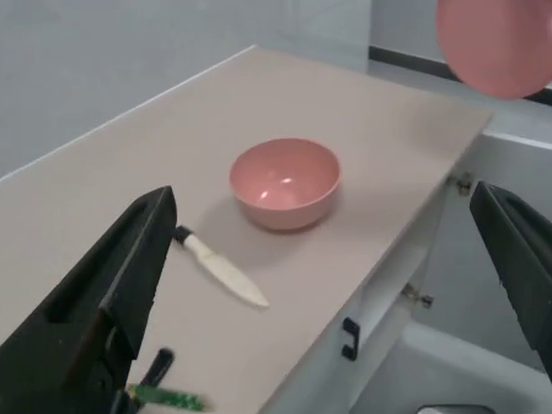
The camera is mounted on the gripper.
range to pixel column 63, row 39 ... 0.66 m
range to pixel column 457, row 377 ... 1.10 m
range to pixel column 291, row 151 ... 0.57 m
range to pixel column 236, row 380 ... 0.38 m
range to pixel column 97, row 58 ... 0.72 m
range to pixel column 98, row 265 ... 0.09 m
